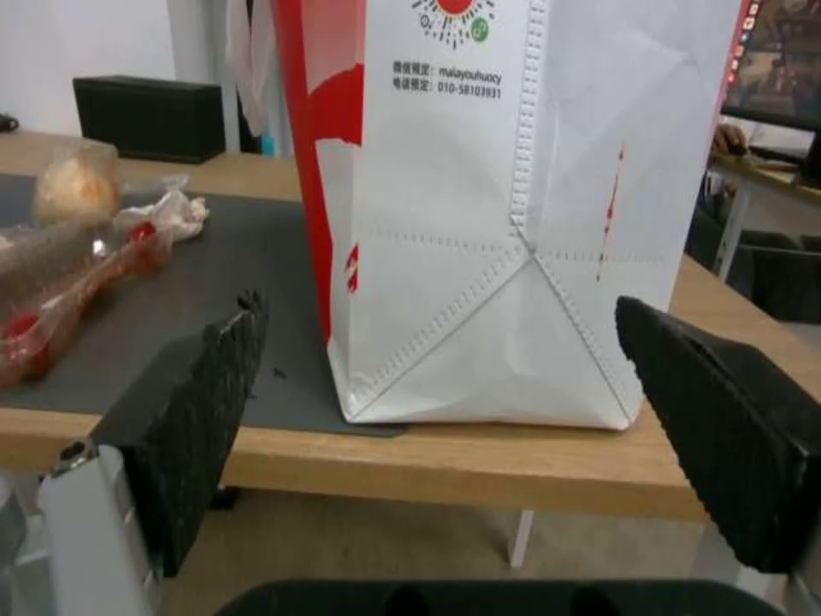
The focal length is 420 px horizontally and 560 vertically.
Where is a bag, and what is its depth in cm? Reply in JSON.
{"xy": [505, 214], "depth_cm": 23.5}
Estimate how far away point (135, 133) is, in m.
0.717
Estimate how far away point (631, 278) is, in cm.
24.7
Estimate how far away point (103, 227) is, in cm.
43.2
